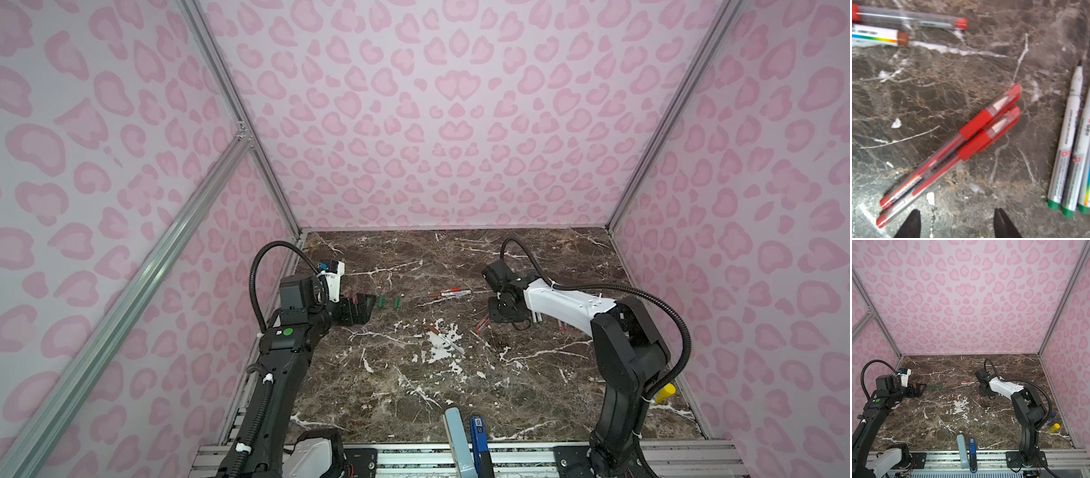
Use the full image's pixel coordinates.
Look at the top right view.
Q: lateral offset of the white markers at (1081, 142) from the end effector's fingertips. 0.121 m right.
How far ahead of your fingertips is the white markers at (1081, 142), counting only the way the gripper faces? Roughly 0.063 m.
